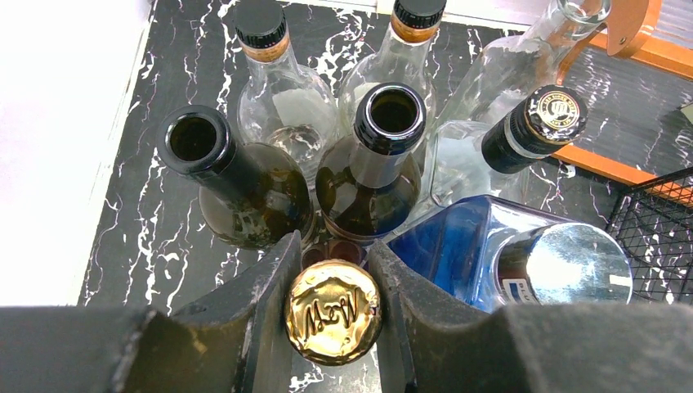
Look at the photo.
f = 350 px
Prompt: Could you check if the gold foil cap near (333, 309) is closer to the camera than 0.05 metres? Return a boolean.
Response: false

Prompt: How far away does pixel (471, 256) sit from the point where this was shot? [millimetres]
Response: 146 millimetres

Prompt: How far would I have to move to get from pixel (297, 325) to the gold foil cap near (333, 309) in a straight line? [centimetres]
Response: 1.1 centimetres

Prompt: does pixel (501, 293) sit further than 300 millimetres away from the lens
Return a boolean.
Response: false

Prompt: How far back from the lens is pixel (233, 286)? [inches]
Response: 3.5 inches

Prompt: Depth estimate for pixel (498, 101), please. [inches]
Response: 10.0 inches

